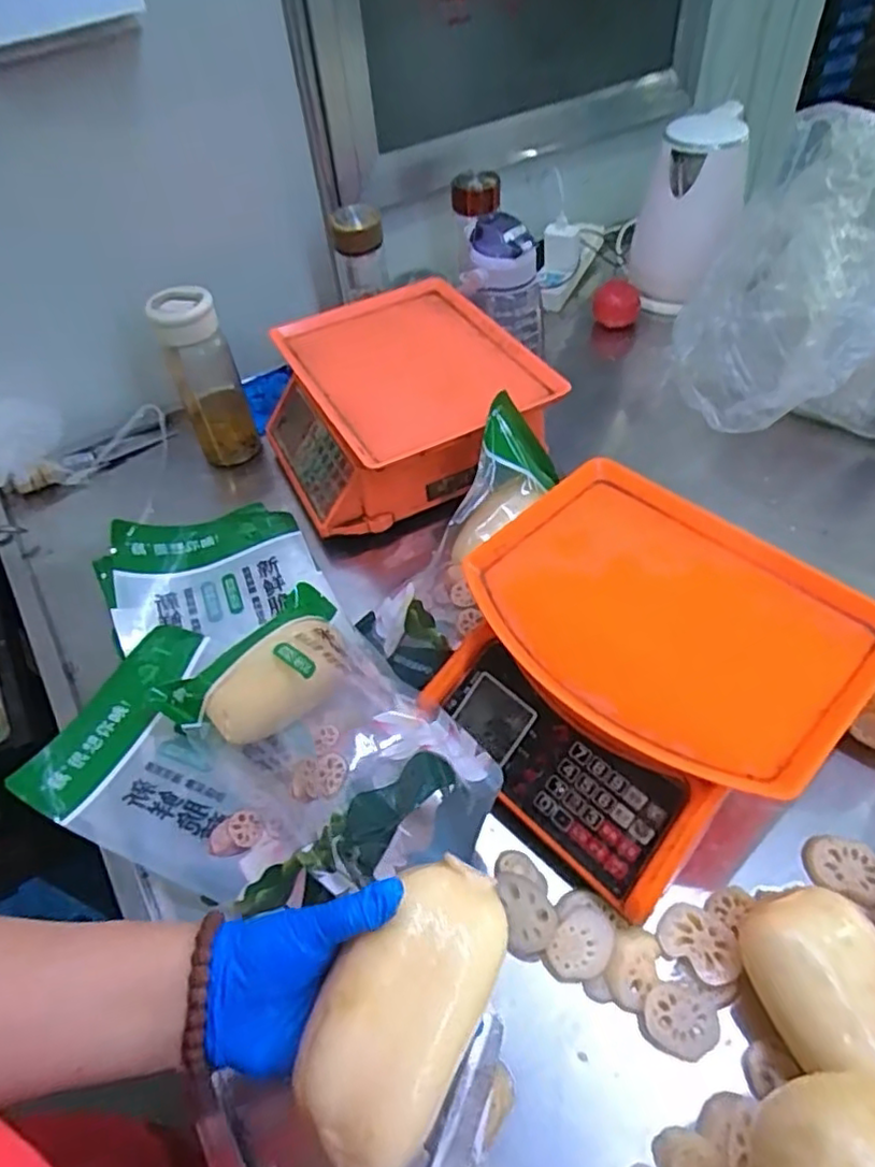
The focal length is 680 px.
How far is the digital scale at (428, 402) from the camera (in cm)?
78.5
